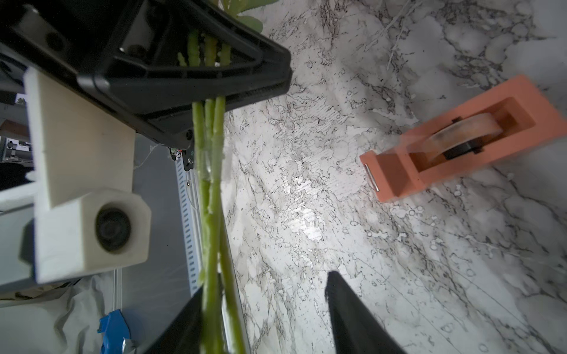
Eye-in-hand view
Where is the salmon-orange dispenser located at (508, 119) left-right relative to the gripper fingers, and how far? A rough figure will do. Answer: Right: 0.16 meters.
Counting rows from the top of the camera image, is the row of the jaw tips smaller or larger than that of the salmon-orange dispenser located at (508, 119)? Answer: Larger.
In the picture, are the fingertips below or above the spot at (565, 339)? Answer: Above.
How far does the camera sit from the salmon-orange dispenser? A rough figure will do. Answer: 0.14 meters.
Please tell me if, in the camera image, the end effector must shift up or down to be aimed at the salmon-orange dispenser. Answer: Up.
